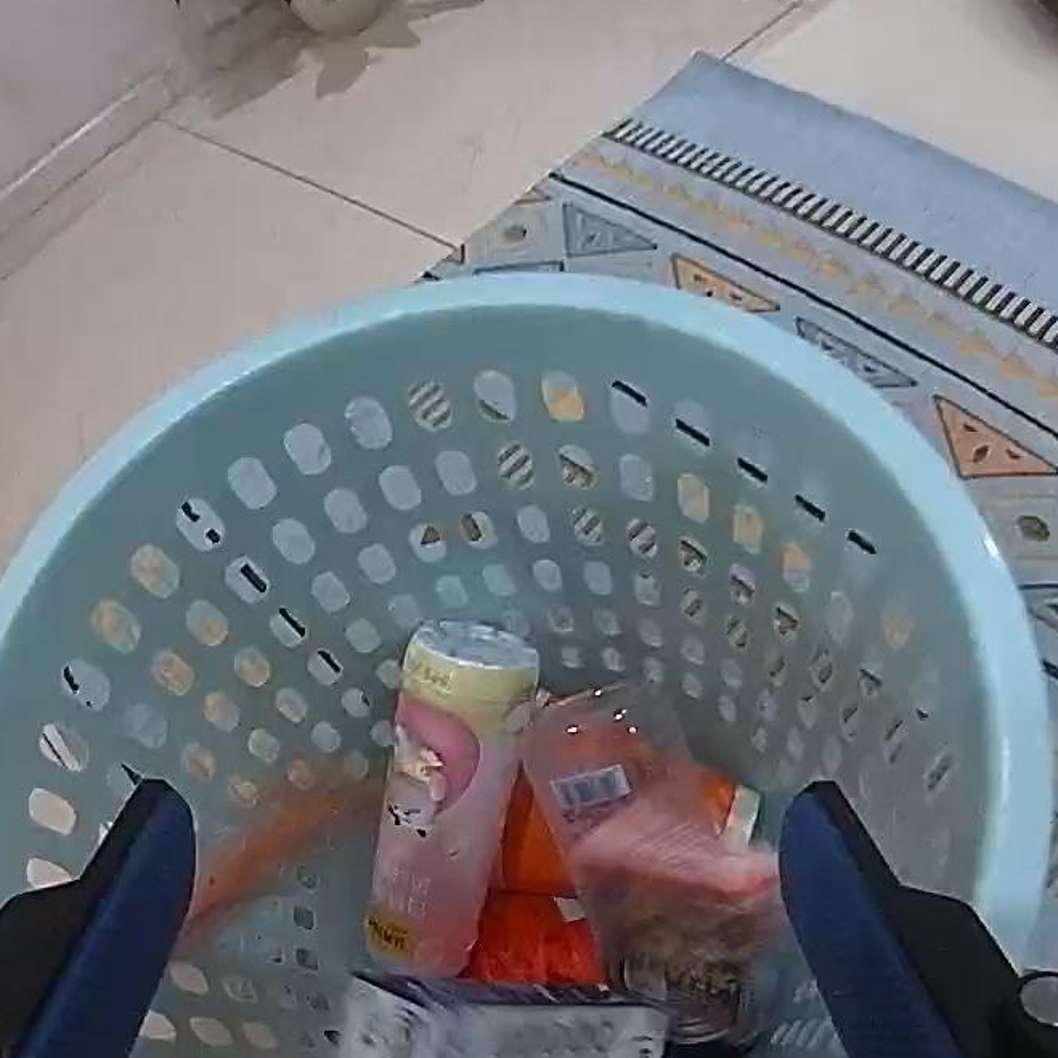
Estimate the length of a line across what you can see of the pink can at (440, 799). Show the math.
Real span: about 4.4 cm
Endpoints: (385, 791), (506, 810)
Span in pixels = sqrt((506 - 385)^2 + (810 - 791)^2) = 122 px
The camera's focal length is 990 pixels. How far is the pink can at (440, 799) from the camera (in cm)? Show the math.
Depth = focal length * real span / span in pixels = 990 * 4.4 / 122 = 35.7 cm
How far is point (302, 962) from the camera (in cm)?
34.0
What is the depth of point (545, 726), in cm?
35.5
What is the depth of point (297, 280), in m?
1.30
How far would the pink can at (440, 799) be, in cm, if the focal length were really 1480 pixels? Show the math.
Depth = focal length * real span / span in pixels = 1480 * 4.4 / 122 = 53.4 cm
